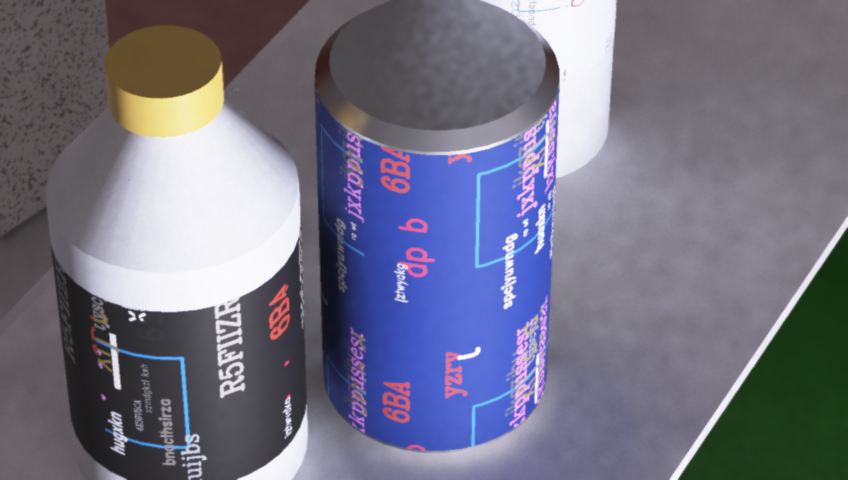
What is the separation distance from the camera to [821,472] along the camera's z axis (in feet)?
3.217

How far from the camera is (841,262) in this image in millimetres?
1043

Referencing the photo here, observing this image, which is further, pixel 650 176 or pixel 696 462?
pixel 696 462

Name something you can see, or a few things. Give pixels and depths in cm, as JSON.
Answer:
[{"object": "can", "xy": [436, 220], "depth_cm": 75.6}]

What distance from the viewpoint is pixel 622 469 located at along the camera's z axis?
81.8 cm

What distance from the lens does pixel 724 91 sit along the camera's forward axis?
3.097ft

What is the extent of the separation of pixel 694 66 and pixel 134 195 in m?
0.278

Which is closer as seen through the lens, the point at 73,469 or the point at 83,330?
the point at 83,330

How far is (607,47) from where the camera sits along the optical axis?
89.4 cm

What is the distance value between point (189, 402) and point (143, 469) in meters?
0.031

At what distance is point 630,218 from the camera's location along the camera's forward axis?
2.945 ft

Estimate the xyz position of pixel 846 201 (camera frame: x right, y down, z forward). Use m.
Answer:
(0.134, -0.012, 0.904)

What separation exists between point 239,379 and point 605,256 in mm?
160

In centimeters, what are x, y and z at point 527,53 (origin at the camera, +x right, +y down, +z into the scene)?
(2.8, -5.0, 76.4)

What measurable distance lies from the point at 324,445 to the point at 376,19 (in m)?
0.131

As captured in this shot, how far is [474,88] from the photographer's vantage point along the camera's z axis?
0.753 m

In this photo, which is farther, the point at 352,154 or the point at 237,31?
the point at 237,31

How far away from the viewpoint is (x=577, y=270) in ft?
2.886
